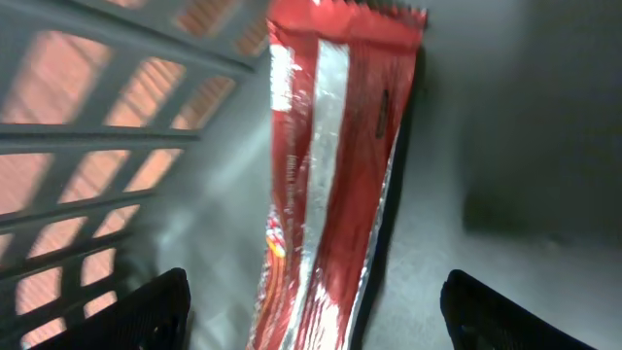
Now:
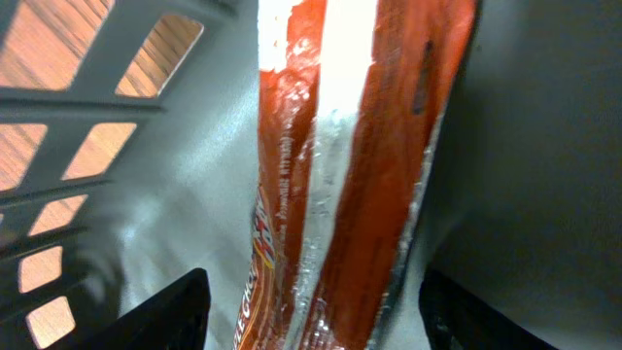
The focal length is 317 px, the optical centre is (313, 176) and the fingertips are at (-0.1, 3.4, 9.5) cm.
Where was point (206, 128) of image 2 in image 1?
[231, 152]
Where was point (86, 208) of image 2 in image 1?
[136, 216]
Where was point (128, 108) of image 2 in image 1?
[178, 138]
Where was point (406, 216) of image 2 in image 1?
[377, 207]
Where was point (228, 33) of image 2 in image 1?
[250, 84]
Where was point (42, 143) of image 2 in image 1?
[121, 163]
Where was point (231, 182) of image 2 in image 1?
[249, 193]
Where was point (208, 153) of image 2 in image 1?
[232, 171]
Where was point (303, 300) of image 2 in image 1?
[306, 275]
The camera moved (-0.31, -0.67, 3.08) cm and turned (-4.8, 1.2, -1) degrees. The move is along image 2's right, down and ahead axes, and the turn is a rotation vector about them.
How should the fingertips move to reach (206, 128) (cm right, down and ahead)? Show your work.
Match in image 1: (231, 152)
Lens distortion: small
Without the rotation = (231, 152) rotated by (4.8, -1.2, 1) degrees = (224, 123)
Disparity in x = 224 - 206 = 18 px
Pixels from centre = 224 - 313 = -89 px
Depth = (focal length * move right - pixels from centre * move ahead) / disparity = (317 * (-0.31) - (-89) * 3.08) / 18 = (-98.27 - (-274.12)) / 18 = 175.85 / 18 = 9.8 cm
Right of the camera = (x - centre x) * depth / focal length = (206 - 313) * 9.8 / 317 = -3.3 cm
Down from the camera = (y - centre y) * depth / focal length = (128 - 176) * 9.8 / 317 = -1.5 cm
From the fingertips = (right, down, depth) - fingertips = (-3.3, -1.5, 9.8) - (-0.1, 3.4, 9.5) = (-3.2, -4.9, 0.3) cm
Between the fingers? no
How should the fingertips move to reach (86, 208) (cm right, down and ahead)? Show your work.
Match in image 1: (136, 216)
Lens distortion: small
Without the rotation = (136, 216) rotated by (4.8, -1.2, 1) degrees = (128, 186)
Disparity in x = 128 - 86 = 42 px
Pixels from centre = 128 - 313 = -185 px
Depth = (focal length * move right - pixels from centre * move ahead) / disparity = (317 * (-0.31) - (-185) * 3.08) / 42 = (-98.27 - (-569.8)) / 42 = 471.53 / 42 = 11.2 cm
Right of the camera = (x - centre x) * depth / focal length = (86 - 313) * 11.2 / 317 = -8.0 cm
Down from the camera = (y - centre y) * depth / focal length = (208 - 176) * 11.2 / 317 = 1.1 cm
From the fingertips = (right, down, depth) - fingertips = (-8.0, 1.1, 11.2) - (-0.1, 3.4, 9.5) = (-7.9, -2.3, 1.7) cm
Between the fingers? no
